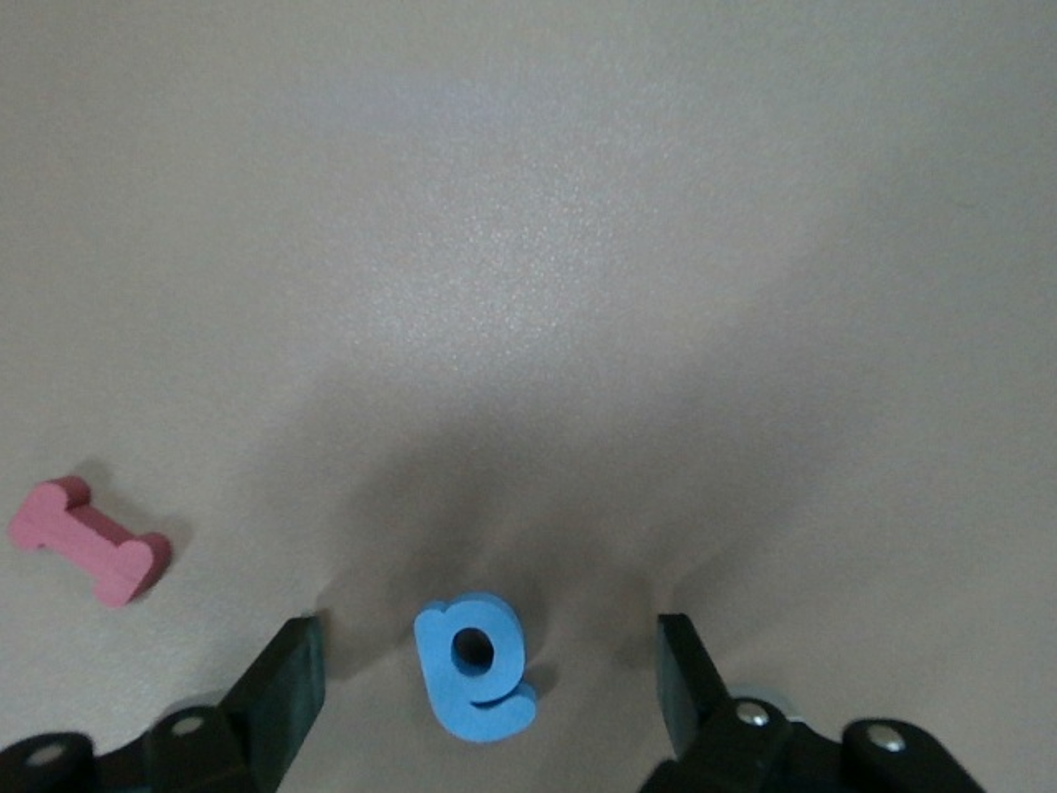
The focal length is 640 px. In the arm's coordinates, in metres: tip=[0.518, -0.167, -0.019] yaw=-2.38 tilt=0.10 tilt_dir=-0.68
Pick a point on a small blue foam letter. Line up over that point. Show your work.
Small blue foam letter: pixel (473, 668)
Where the gripper would land: (490, 631)
Offset right in the image ~ -0.003 m
Offset up in the image ~ -0.004 m
Image right, in the arm's axes = (cos(yaw), sin(yaw)) = (cos(-2.38), sin(-2.38)) = (-0.724, -0.690)
Image up, in the arm's axes = (-sin(yaw), cos(yaw)) = (0.690, -0.724)
Move = offset right * image right + offset up * image up = -0.003 * (-0.724, -0.690) + (-0.004) * (0.690, -0.724) = (-0.001, 0.005) m
Target = tip + move = (0.518, -0.167) + (-0.001, 0.005) = (0.517, -0.162) m
Distance to move = sqrt((-0.001)**2 + 0.005**2) = 0.005 m
Lined up already (within 0.02 m)? 0.005 < 0.02, so yes
